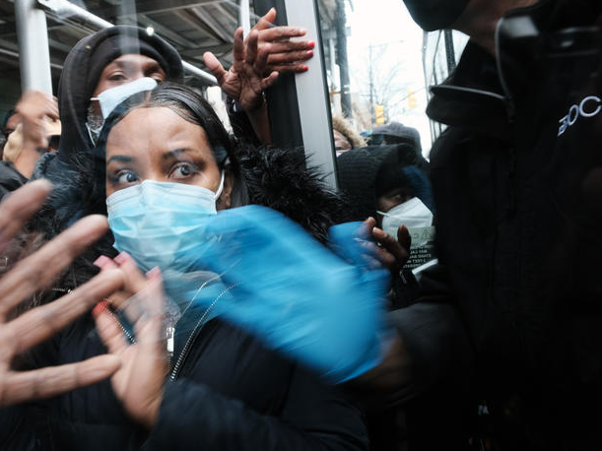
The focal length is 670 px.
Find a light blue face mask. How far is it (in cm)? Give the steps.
Position in the image: (162, 223)
Opposite edges: (109, 226), (216, 214)
Span in the image = sqrt((216 - 109)**2 + (226 - 214)**2) = 108 px
Actual span ~ 12.9 cm
Distance = focal length * actual span / span in the image = 670 * 12.9 / 108 = 80.0 cm
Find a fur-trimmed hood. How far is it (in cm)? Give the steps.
Position in the image: (261, 183)
Opposite edges: (51, 195), (335, 192)
Span in the image = sqrt((335 - 51)**2 + (195 - 192)**2) = 284 px
Actual span ~ 38.4 cm
Distance = focal length * actual span / span in the image = 670 * 38.4 / 284 = 90.6 cm
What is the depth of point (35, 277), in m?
0.602
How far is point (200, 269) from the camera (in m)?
0.765
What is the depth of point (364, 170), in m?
1.028
